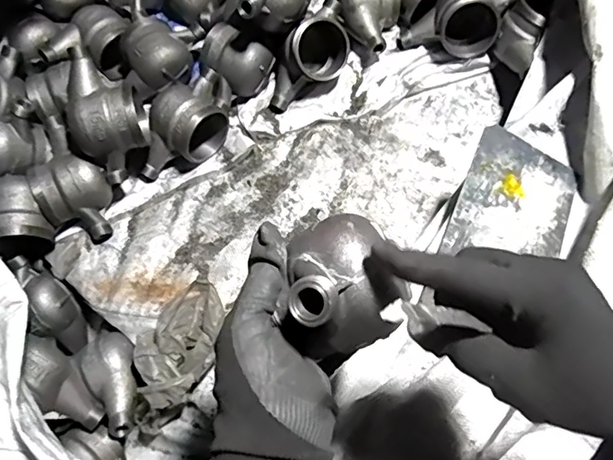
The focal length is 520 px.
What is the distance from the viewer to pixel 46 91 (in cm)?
67.2

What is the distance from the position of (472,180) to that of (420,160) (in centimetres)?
18.5

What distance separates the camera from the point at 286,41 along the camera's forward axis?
2.262 feet

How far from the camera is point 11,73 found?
68.0cm

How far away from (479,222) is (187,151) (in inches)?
14.69

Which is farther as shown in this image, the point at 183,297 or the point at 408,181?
the point at 408,181

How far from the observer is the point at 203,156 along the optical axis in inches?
26.82

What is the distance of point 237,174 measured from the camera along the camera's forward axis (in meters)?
0.70

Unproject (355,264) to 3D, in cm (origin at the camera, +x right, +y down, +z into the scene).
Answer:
(2.8, 2.0, 29.3)

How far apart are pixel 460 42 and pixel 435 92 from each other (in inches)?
3.25

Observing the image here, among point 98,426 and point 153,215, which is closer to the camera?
point 98,426

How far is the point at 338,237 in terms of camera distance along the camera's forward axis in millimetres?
303

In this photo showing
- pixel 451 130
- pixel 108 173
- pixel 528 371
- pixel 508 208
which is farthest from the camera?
pixel 451 130

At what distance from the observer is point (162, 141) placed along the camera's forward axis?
2.188 ft

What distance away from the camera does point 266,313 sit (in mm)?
290

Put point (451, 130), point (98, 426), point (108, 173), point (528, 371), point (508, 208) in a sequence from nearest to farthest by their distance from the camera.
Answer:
point (528, 371), point (508, 208), point (98, 426), point (108, 173), point (451, 130)

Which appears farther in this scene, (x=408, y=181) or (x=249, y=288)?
(x=408, y=181)

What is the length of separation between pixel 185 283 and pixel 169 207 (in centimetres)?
10.9

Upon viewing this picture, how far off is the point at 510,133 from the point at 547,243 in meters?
0.13

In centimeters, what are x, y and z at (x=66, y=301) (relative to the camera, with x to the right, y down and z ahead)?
(-30.8, 9.2, 66.7)

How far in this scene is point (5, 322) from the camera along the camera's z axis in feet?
1.43

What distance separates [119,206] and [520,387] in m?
0.57

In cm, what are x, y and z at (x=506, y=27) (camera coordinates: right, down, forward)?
(27.0, -27.4, 70.3)
